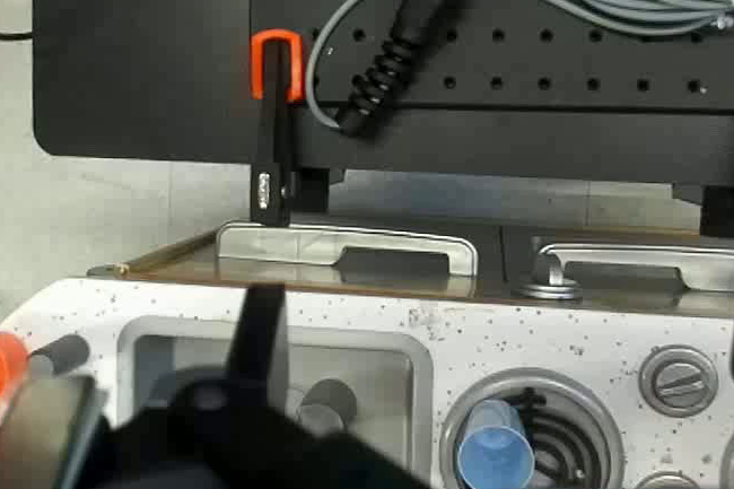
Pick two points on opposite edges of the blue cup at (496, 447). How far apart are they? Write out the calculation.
Actual size ≈ 4.8 cm
Opposite edges: (459, 447), (531, 447)
Apparent size = 531 - 459 = 72 px
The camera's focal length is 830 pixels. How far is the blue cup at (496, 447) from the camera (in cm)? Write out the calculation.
Distance = focal length × actual size / apparent size = 830 × 4.8 / 72 = 55.3 cm
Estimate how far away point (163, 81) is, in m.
0.497
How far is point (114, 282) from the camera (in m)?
0.664
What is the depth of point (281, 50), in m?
0.469
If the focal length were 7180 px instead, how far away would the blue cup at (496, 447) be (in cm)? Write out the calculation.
Distance = focal length × actual size / apparent size = 7180 × 4.8 / 72 = 478.7 cm
